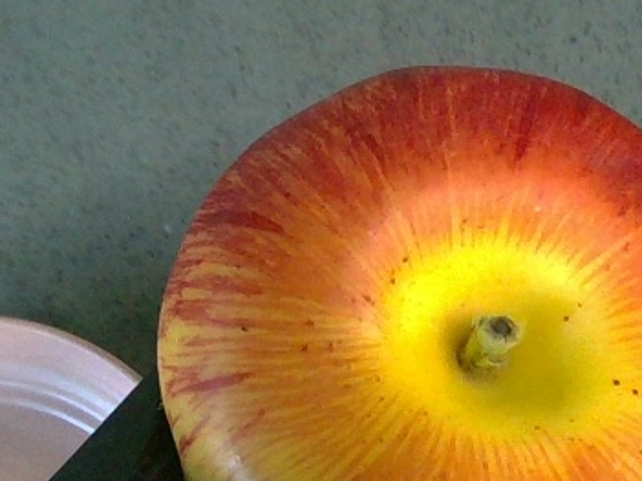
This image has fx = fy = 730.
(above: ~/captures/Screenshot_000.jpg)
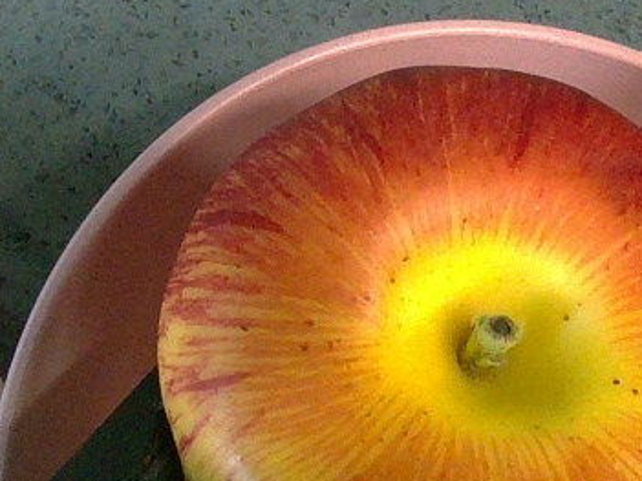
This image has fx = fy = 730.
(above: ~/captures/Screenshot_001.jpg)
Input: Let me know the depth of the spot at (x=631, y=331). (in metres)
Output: 0.070 m
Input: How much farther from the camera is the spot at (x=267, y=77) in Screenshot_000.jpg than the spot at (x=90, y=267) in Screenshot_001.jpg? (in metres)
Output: 0.209 m
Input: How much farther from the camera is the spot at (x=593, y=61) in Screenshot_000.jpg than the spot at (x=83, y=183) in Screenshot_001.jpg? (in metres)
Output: 0.130 m
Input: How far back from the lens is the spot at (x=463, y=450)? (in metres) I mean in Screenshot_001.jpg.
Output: 0.067 m
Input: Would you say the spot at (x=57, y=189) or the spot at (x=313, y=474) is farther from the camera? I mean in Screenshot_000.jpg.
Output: the spot at (x=57, y=189)
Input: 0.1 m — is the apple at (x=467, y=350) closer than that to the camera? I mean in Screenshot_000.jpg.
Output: yes
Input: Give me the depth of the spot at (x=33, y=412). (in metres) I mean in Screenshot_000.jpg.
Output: 0.237 m
